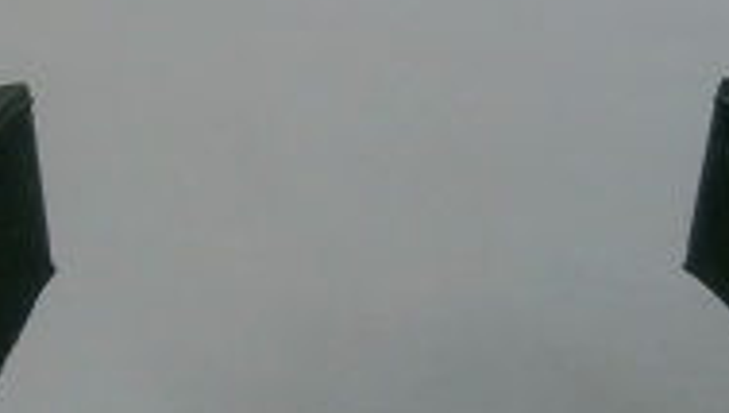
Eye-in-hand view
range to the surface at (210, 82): 10.7 inches.
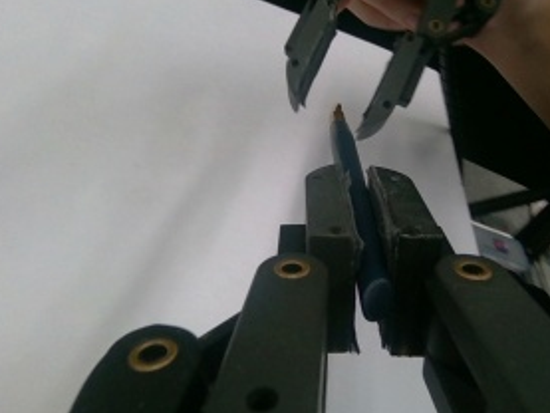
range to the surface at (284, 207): 9.6 inches.
